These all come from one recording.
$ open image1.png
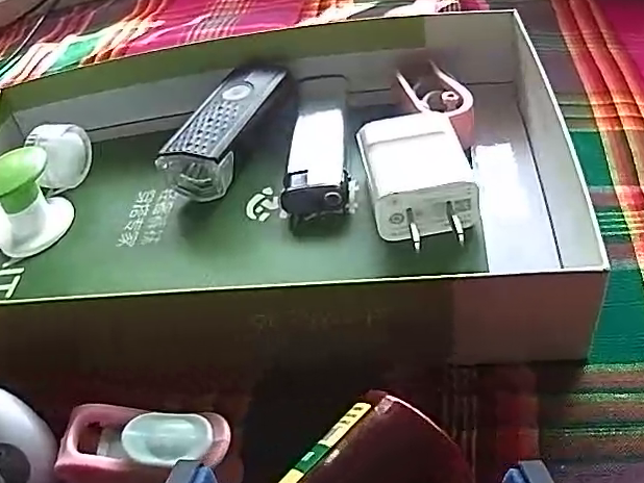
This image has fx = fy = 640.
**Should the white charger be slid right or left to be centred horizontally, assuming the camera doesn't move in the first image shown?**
Left

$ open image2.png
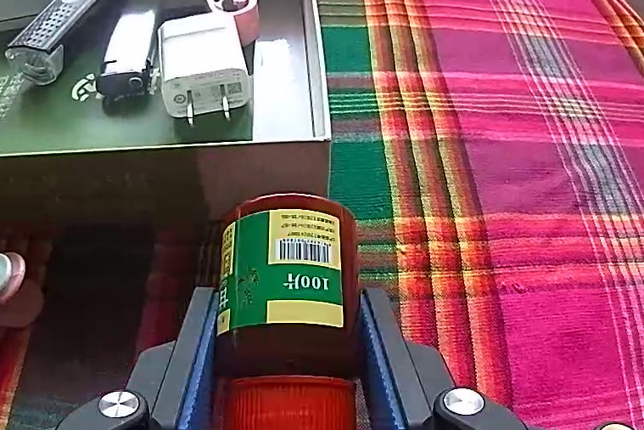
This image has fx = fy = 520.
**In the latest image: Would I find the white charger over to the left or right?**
Left

